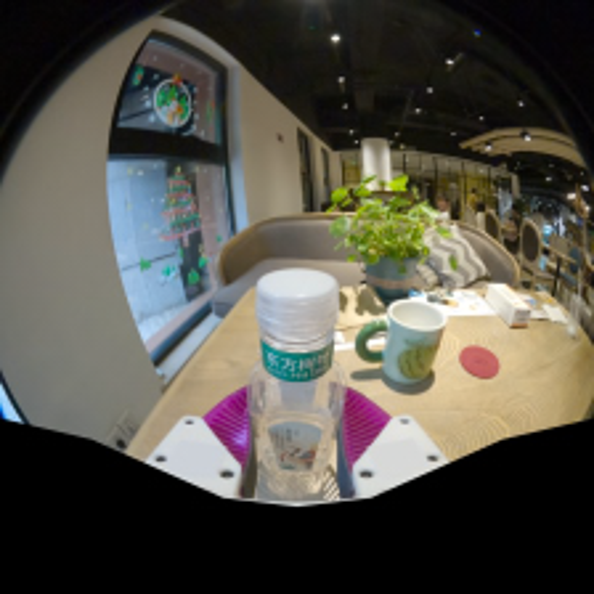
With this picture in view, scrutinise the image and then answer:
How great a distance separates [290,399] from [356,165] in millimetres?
6609

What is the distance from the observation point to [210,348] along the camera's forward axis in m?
0.407

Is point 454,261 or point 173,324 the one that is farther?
point 173,324

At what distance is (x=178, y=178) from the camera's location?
107.4 cm

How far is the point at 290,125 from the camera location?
2712mm

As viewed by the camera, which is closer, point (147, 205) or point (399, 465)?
point (399, 465)

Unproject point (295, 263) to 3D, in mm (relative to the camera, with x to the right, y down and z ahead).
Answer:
(-11, -199, 1414)

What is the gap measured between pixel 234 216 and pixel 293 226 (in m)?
0.569

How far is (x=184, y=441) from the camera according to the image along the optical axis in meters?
0.075

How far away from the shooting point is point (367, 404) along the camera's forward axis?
113 mm

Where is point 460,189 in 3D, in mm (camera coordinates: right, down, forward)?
(4414, -2895, 4589)

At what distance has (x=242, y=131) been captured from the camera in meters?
1.463

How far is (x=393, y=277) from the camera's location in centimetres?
48.1

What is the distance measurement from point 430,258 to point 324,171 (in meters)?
4.767

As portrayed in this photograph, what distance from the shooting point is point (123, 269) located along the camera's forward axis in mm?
772

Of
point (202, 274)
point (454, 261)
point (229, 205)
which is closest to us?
point (454, 261)

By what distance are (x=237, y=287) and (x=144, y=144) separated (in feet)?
2.998

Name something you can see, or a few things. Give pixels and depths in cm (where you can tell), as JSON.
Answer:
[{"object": "table", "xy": [505, 399]}, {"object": "green-and-white mug", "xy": [407, 338], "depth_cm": 26.2}, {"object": "water bottle", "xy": [298, 372]}, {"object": "plant", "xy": [388, 234], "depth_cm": 44.2}]
